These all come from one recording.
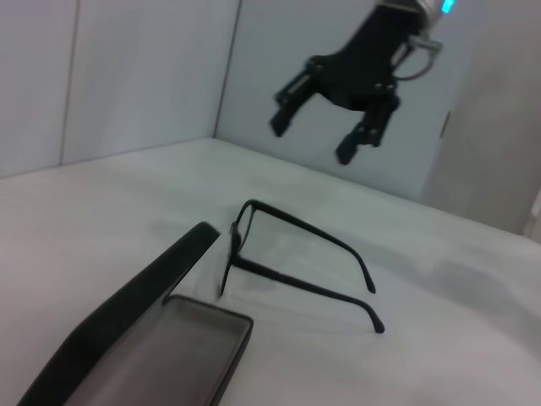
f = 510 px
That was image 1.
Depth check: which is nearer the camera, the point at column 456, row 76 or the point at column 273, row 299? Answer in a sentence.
Between the point at column 456, row 76 and the point at column 273, row 299, the one that comes first in depth is the point at column 273, row 299.
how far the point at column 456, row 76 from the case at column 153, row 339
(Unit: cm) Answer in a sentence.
distance from the point at column 456, row 76 to the case at column 153, row 339 is roughly 66.4 centimeters
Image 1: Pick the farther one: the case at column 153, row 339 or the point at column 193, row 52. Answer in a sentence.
As for the case at column 153, row 339 and the point at column 193, row 52, the farther away is the point at column 193, row 52.
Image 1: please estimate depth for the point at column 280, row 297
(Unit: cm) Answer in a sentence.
From the lens, the point at column 280, row 297 is about 44.9 centimeters away.
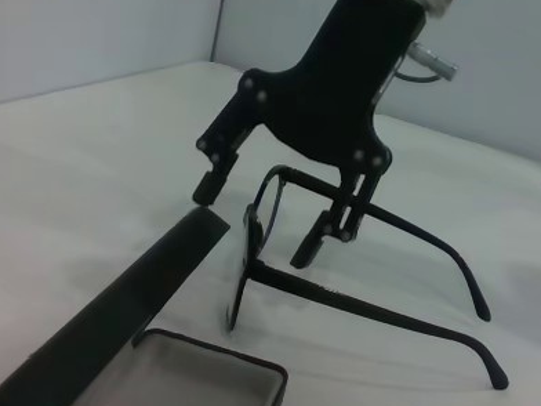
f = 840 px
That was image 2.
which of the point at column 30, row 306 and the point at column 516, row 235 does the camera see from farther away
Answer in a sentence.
Of the point at column 30, row 306 and the point at column 516, row 235, the more distant from the viewpoint is the point at column 516, row 235.
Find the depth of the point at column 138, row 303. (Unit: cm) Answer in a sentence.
From the lens, the point at column 138, row 303 is about 27.6 centimeters away.
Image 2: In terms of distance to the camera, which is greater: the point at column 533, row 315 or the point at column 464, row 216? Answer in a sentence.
Of the two, the point at column 533, row 315 and the point at column 464, row 216, the farther is the point at column 464, row 216.
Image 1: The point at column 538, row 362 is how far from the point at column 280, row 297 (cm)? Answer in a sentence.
A string stretched from the point at column 280, row 297 to the point at column 538, row 362 would measure 22.8 centimeters.
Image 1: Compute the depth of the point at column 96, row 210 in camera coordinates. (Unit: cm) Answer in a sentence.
The z-distance from the camera to the point at column 96, row 210 is 52.9 centimeters.
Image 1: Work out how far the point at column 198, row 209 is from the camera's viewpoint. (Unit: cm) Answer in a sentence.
The distance from the camera to the point at column 198, row 209 is 60.2 centimeters.
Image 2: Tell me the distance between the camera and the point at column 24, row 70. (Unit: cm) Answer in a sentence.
From where the picture was taken, the point at column 24, row 70 is about 65.4 centimeters away.
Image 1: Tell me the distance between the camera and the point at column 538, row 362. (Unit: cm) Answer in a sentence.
The point at column 538, row 362 sits 44.7 centimeters from the camera.
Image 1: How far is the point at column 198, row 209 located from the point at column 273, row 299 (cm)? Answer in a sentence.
The point at column 273, row 299 lies at a distance from the point at column 198, row 209 of about 19.6 centimeters.
